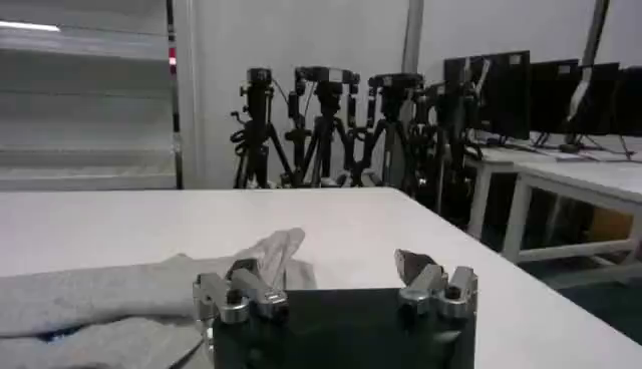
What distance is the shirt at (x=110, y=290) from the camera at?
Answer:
About 0.29 m from the camera.
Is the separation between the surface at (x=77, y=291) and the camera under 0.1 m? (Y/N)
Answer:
N
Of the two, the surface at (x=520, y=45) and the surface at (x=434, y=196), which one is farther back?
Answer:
The surface at (x=520, y=45) is the more distant one.
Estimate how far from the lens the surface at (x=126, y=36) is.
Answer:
1.22 m from the camera.
